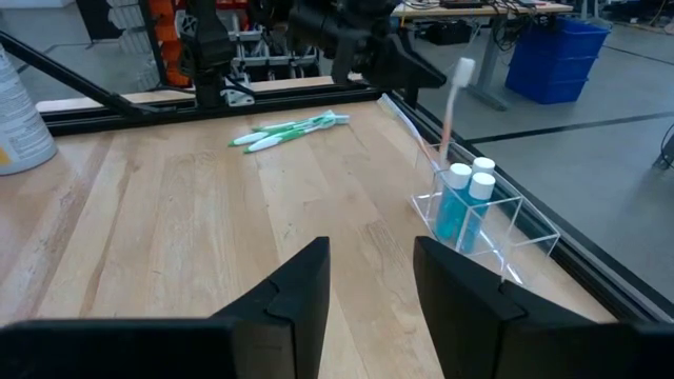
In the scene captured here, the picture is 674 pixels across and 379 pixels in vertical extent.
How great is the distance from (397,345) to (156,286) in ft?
0.83

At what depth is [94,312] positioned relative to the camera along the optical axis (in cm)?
32.6

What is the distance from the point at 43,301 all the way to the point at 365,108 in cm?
59.5

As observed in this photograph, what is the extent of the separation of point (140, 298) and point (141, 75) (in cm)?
273.8

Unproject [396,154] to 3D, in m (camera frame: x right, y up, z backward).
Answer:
(0.099, 0.062, -0.575)

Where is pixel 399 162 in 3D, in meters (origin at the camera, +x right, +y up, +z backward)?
(0.100, 0.046, -0.554)

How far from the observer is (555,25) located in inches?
101.92

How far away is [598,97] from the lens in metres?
2.98

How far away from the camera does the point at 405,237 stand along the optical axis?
1.363 feet

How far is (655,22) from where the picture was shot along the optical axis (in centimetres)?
472.8

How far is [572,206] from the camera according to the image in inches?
69.19

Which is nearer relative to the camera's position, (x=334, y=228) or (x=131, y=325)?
(x=131, y=325)

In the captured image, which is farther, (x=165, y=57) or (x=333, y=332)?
(x=165, y=57)

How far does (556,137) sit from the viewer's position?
7.778ft

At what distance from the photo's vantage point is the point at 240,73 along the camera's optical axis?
214.7 cm

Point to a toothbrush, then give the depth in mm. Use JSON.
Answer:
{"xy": [462, 74], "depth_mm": 365}

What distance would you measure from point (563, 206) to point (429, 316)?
2031 mm

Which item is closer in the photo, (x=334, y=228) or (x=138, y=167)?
(x=334, y=228)
